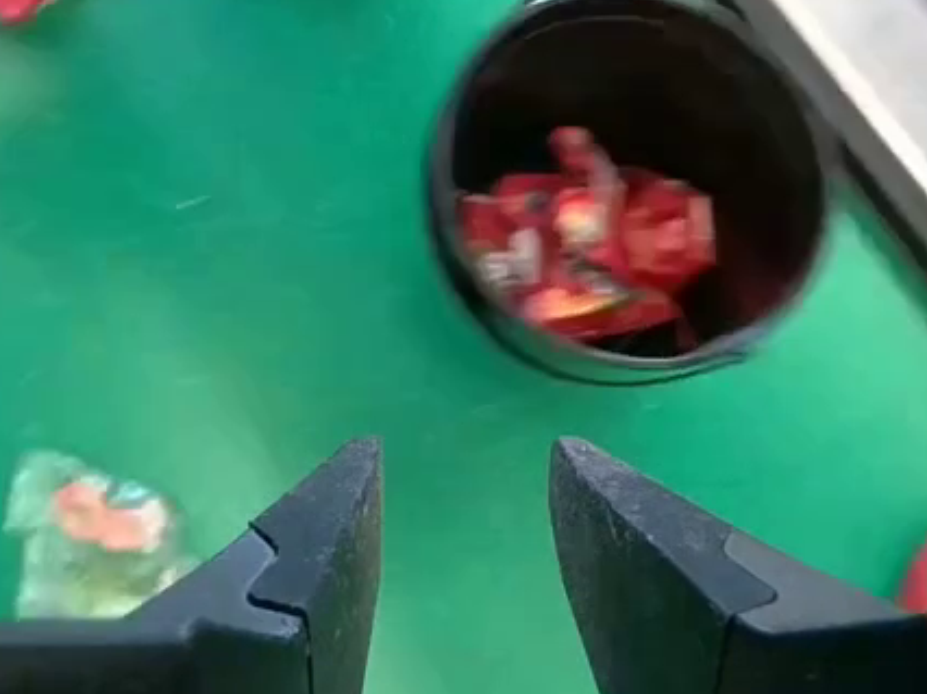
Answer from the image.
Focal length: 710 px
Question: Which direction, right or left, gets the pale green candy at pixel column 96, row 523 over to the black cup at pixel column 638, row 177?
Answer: right

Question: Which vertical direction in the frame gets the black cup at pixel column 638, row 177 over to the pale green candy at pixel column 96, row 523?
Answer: down

